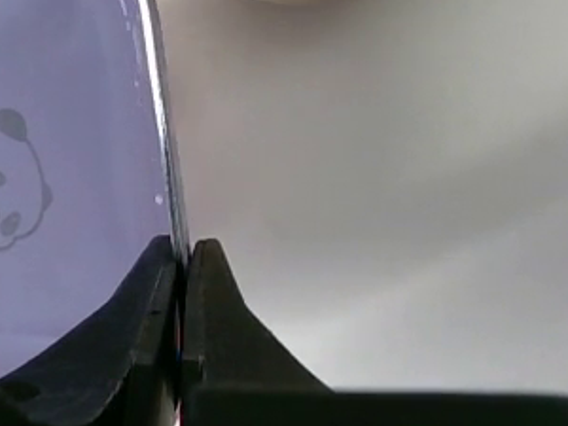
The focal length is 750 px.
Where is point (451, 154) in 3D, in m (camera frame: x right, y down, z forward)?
(0.073, -0.026, 0.335)

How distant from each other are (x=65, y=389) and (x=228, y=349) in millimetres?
21

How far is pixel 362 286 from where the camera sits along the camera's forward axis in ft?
1.10

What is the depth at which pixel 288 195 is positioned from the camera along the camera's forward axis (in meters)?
0.34

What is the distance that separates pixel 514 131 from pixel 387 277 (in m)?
0.09

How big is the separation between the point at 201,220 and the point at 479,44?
14.9 cm

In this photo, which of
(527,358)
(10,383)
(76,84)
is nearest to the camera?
(10,383)

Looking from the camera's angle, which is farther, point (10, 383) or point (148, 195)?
point (148, 195)

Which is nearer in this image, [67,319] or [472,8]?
[67,319]

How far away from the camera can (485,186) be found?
33.3 cm

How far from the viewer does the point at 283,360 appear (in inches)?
3.46

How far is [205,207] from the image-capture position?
0.34 metres

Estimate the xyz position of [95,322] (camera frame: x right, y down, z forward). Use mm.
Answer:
(-25, 14, 98)

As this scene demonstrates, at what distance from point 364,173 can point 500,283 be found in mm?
74

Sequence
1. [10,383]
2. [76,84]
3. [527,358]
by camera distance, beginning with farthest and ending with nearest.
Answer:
[527,358], [76,84], [10,383]

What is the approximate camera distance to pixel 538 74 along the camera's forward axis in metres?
0.33

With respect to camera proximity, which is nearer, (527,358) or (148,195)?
(148,195)

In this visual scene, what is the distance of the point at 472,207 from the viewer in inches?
13.10

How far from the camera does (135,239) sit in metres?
0.17

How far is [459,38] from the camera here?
33.8 centimetres

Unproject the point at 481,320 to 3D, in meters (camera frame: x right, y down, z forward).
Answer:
(0.084, 0.046, 0.330)

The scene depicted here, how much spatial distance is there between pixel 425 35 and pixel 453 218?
8.4 centimetres

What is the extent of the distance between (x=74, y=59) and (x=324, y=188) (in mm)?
194
